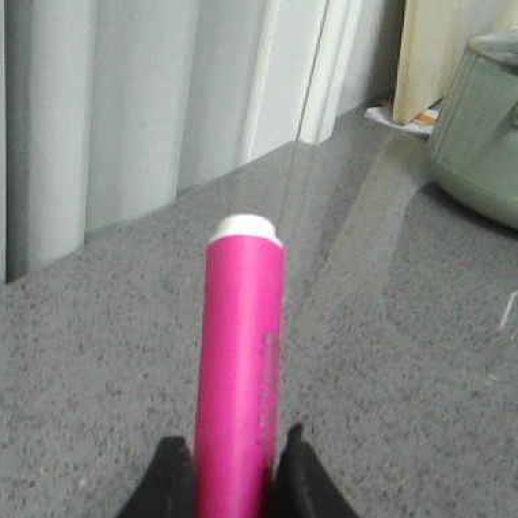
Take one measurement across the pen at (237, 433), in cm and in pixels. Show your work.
Real span ≈ 1.4 cm
Endpoints: (195, 431), (275, 435)
Apparent span = √((275 - 195)² + (435 - 431)²) = 80 px
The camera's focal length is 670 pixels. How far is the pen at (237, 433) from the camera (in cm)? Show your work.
Depth = focal length · real span / apparent span = 670 · 1.4 / 80 = 11.7 cm
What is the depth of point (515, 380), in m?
0.394
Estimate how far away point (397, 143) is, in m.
0.763
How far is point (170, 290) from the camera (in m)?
0.417
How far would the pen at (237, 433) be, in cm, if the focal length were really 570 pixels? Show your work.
Depth = focal length · real span / apparent span = 570 · 1.4 / 80 = 10.0 cm
